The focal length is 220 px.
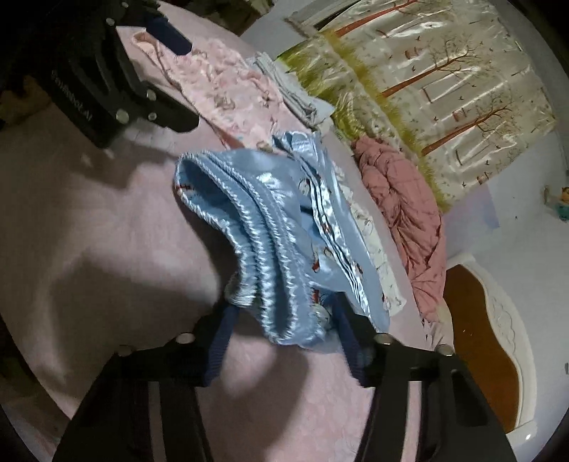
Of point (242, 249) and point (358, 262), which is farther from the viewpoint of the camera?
point (358, 262)

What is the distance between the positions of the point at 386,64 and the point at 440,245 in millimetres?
1116

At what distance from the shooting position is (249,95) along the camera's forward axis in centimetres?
33.4

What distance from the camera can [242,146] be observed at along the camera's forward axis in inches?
8.11

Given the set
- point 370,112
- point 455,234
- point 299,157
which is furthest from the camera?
point 455,234

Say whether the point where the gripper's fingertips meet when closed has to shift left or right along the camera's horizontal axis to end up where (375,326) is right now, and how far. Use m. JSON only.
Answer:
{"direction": "right", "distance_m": 0.112}

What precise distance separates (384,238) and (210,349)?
748mm

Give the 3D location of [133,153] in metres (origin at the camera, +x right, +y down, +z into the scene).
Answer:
(-0.101, -0.058, 0.113)

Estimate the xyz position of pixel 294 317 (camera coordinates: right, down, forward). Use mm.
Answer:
(5, 37, 99)

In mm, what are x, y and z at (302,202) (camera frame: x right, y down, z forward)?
(18, -37, 218)

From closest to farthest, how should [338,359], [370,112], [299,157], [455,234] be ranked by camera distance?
[338,359] < [299,157] < [370,112] < [455,234]

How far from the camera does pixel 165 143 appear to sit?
14.1cm

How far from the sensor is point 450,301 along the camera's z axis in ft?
3.451

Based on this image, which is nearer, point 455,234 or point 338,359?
point 338,359

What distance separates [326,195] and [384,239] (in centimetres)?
52.8

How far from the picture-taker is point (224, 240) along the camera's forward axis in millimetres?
147

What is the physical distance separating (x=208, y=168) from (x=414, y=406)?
49.9 centimetres

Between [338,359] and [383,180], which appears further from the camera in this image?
[383,180]

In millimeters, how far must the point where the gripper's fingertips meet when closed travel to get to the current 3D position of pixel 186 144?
148

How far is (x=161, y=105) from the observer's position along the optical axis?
8.5 centimetres

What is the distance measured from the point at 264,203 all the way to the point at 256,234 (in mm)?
17

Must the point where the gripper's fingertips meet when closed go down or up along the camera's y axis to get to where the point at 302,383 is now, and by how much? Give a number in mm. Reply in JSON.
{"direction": "down", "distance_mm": 68}

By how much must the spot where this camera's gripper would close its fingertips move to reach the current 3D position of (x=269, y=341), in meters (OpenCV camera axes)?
(-0.011, 0.030, 0.004)

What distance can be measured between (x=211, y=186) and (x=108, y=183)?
0.213 ft

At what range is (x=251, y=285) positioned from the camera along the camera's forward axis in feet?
0.347

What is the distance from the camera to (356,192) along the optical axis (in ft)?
2.221

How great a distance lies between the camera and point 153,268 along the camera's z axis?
3.87 inches
